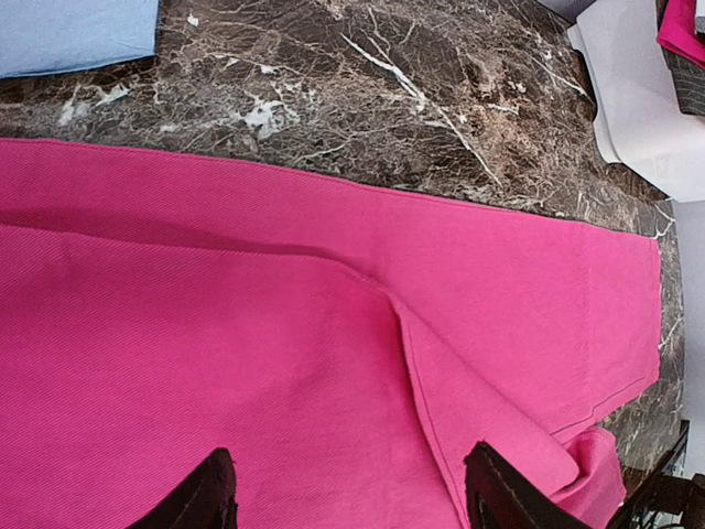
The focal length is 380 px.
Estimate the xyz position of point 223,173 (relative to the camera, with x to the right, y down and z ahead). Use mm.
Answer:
(-65, -50, 194)

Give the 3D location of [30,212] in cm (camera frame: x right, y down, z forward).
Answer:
(-16.3, -2.8, 14.8)

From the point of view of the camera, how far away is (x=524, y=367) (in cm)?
27.1

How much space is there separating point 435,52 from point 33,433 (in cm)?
37.6

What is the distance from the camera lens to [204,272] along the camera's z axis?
0.587ft

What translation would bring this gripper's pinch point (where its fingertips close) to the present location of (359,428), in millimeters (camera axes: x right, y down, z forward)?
(7, 38, 110)

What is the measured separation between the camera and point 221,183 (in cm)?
19.3

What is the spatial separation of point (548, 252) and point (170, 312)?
0.966 feet

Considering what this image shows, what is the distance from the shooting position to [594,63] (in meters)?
0.358

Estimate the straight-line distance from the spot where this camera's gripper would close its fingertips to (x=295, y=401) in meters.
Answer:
0.103

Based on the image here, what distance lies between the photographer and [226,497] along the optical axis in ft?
0.272

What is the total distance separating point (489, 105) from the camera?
0.292 metres

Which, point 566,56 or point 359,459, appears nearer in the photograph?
point 359,459

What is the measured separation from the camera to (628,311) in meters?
0.359

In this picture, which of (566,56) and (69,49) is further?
(566,56)

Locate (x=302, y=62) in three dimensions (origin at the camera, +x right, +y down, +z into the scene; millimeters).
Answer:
(-27, -133, 223)

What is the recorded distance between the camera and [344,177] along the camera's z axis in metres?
0.226

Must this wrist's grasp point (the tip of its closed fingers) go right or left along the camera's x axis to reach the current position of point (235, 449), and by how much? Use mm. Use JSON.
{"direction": "left", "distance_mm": 58}

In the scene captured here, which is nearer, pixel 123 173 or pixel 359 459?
pixel 123 173

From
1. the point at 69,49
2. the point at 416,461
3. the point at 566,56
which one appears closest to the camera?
the point at 69,49

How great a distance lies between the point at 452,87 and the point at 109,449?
335 mm

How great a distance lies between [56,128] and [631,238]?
1.888ft

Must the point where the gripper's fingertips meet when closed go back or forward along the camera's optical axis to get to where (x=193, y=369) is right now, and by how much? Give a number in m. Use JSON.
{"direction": "forward", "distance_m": 0.078}

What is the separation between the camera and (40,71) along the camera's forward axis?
138mm

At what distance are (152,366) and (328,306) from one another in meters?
0.098

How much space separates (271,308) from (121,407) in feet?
0.304

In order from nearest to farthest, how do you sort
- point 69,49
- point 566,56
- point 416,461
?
point 69,49, point 416,461, point 566,56
